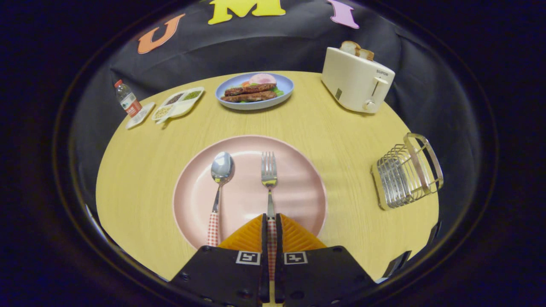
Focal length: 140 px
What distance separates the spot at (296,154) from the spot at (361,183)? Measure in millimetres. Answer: around 125 millimetres
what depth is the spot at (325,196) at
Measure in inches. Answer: around 6.1 inches
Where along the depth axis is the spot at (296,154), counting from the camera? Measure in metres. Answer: around 0.189 metres
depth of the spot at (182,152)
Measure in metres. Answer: around 0.211 metres
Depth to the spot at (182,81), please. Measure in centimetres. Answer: around 44.5 centimetres
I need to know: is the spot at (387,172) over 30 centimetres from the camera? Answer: no
